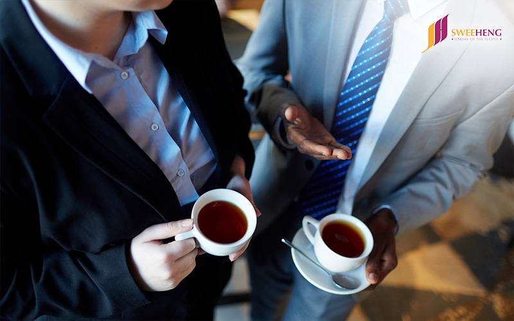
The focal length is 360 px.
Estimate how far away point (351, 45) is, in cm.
58.3
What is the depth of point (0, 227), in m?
0.384
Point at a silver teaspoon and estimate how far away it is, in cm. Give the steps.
Location: (335, 277)
Endpoints: (282, 240), (356, 288)
Size in pixels = sqrt((356 - 282)^2 + (288 - 240)^2) = 88 px
Physical size ≈ 13.5 cm
Distance from the camera = focal length * physical size / size in pixels = 360 * 13.5 / 88 = 55.2 cm
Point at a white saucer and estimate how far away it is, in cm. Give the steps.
Location: (319, 273)
Endpoints: (291, 249), (360, 291)
Size in pixels = sqrt((360 - 291)^2 + (291 - 249)^2) = 81 px
Physical size ≈ 12.5 cm
Distance from the camera = focal length * physical size / size in pixels = 360 * 12.5 / 81 = 55.6 cm
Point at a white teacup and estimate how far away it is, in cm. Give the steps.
Location: (221, 224)
Endpoints: (175, 240), (250, 203)
Size in pixels = sqrt((250 - 175)^2 + (240 - 203)^2) = 84 px
Physical size ≈ 10.8 cm
Distance from the camera = focal length * physical size / size in pixels = 360 * 10.8 / 84 = 46.3 cm
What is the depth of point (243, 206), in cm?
48.7
